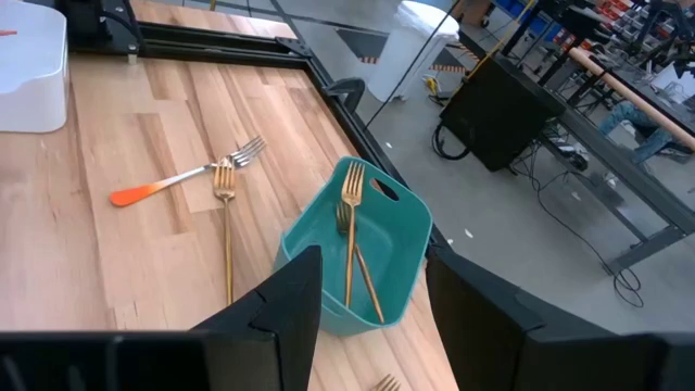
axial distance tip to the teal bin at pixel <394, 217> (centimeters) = 35
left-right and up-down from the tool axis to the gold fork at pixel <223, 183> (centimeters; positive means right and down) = (-17, 9)
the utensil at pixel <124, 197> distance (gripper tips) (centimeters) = 38
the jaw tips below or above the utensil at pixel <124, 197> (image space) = below
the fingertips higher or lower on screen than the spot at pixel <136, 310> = higher
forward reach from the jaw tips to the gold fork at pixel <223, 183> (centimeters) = 34
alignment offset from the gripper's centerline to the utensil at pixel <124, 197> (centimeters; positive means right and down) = (-26, 8)
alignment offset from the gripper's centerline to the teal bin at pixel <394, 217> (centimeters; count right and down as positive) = (6, 14)
